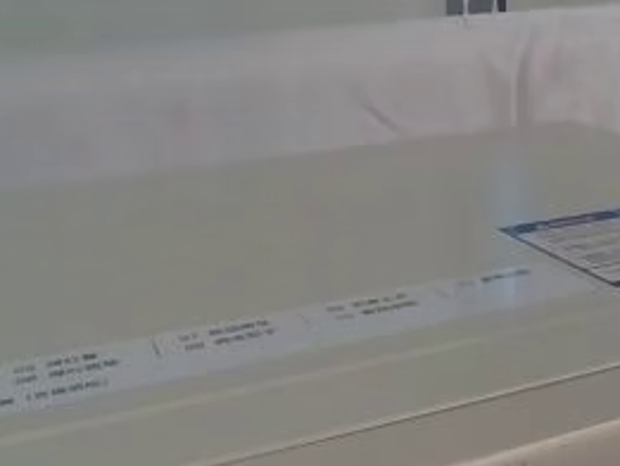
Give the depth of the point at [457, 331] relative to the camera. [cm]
approx. 22.9 centimeters

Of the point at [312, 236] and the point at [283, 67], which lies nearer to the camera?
the point at [312, 236]

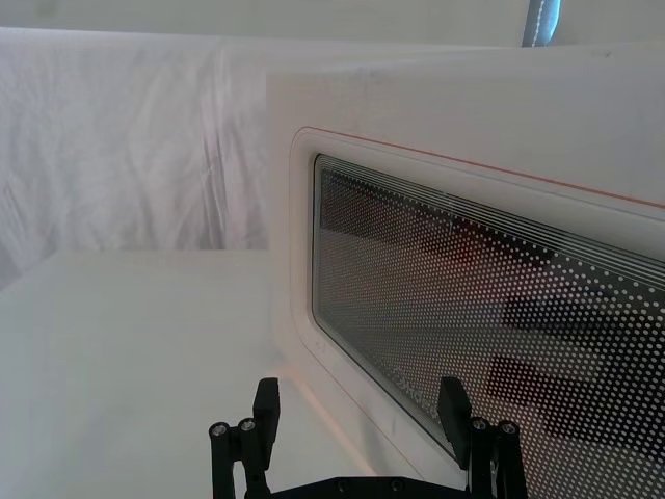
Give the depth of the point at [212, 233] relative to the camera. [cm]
approx. 69.0 centimeters

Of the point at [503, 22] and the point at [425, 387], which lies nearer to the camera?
the point at [425, 387]

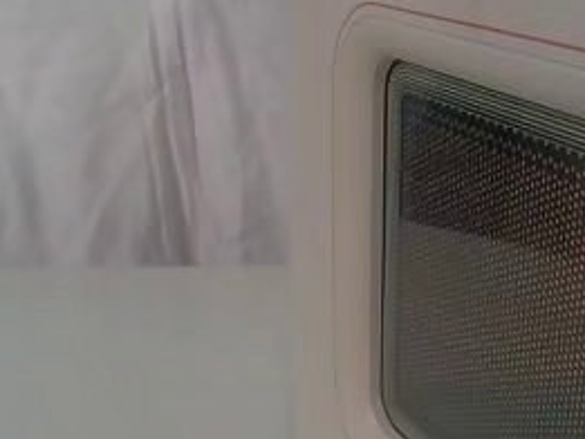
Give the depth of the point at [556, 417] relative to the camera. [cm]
approx. 22.4 centimeters

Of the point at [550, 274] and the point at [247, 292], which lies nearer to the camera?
the point at [550, 274]

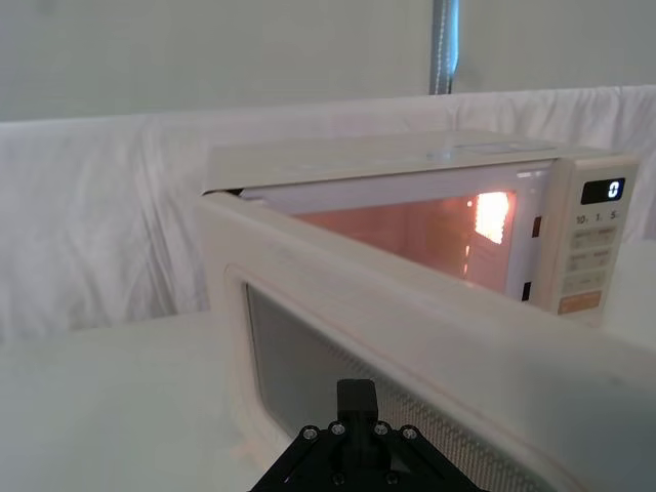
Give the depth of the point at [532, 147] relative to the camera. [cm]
approx. 46.3 centimeters

